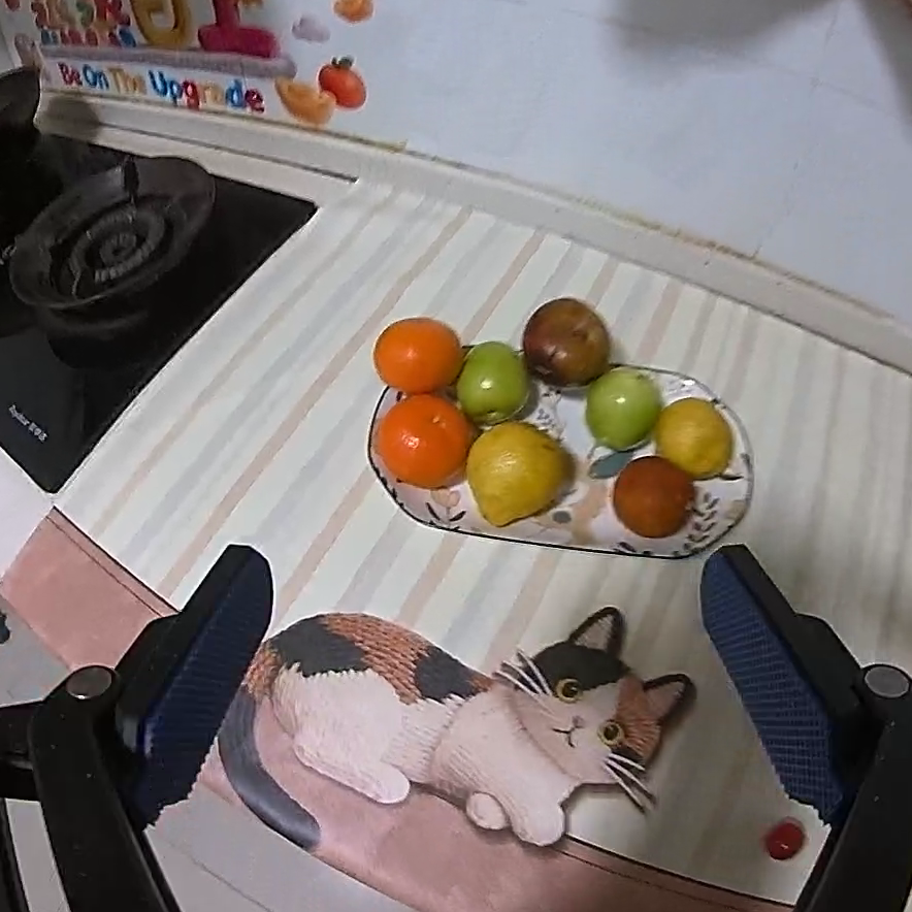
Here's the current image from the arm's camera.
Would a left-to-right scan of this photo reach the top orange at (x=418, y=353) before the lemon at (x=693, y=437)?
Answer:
yes
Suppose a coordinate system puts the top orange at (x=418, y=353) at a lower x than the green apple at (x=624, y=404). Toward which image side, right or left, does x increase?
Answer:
right
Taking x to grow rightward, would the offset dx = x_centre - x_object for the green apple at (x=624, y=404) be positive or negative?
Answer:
negative
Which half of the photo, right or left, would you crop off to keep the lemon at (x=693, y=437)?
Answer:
left
